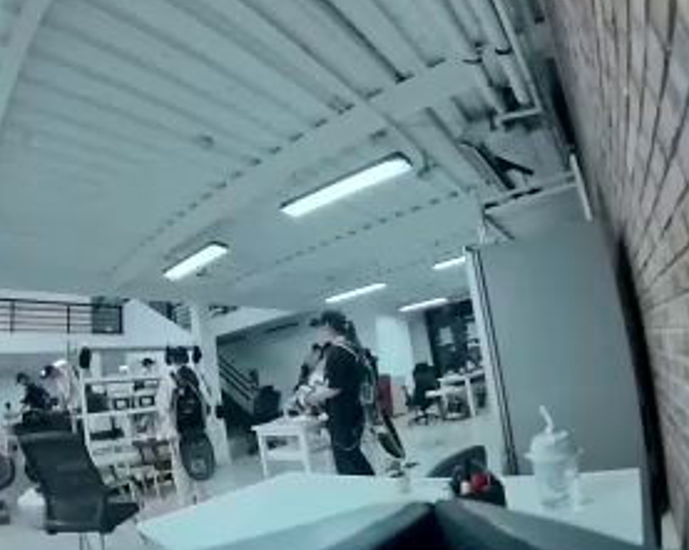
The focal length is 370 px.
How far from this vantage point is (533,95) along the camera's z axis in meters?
2.005

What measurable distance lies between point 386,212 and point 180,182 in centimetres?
240.2

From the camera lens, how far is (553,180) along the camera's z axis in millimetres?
1827

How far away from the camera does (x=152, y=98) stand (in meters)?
2.369

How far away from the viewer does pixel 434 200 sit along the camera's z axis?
4486 mm

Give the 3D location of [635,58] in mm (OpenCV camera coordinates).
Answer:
(409, -339, 413)

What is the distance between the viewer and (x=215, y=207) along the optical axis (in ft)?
12.234

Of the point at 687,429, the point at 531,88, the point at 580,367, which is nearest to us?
the point at 687,429

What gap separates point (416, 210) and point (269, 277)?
231.6 cm

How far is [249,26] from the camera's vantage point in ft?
6.457

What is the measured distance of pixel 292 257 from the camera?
5.589 m

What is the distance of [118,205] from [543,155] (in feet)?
12.900

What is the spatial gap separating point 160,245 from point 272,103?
2522 mm

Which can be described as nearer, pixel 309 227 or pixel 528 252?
pixel 528 252

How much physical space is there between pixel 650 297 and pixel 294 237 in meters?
4.591

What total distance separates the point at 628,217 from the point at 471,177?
3.257m

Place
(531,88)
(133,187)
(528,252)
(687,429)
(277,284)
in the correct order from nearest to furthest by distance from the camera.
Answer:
(687,429)
(528,252)
(531,88)
(133,187)
(277,284)

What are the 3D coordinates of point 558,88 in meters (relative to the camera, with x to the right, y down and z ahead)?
(1.464, -1.392, 2.280)

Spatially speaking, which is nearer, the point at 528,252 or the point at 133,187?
the point at 528,252

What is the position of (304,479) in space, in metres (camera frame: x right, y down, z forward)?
(-0.168, 0.729, 1.268)

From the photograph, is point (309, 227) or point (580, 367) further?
point (309, 227)

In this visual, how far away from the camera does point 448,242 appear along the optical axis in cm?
526.5

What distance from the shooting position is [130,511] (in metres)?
2.116
